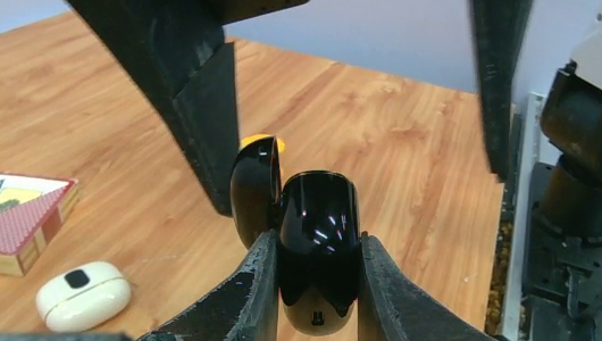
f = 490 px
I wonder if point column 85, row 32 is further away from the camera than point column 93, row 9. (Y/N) Y
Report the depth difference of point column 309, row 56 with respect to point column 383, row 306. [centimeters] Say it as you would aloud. sixty-five centimetres
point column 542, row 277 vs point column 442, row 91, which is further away point column 442, row 91
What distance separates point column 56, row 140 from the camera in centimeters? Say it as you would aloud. fifty centimetres
